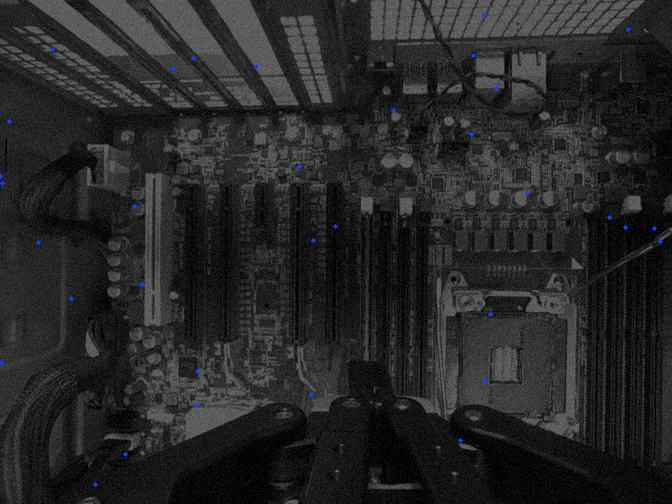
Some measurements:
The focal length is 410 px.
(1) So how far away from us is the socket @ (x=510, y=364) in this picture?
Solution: 23.1 cm.
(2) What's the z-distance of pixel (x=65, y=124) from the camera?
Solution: 22.3 cm.
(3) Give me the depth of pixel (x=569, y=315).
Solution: 22.8 cm.
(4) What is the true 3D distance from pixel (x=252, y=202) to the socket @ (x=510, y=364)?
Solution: 17.3 cm.
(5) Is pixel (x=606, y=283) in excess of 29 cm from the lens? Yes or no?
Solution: No.
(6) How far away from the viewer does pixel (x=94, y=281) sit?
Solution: 24.1 cm.
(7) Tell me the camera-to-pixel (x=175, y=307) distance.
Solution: 24.6 cm.
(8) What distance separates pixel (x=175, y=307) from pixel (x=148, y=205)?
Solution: 6.2 cm.
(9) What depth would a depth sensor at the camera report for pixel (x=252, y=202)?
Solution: 24.4 cm.
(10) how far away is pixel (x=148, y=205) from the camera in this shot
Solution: 23.2 cm.
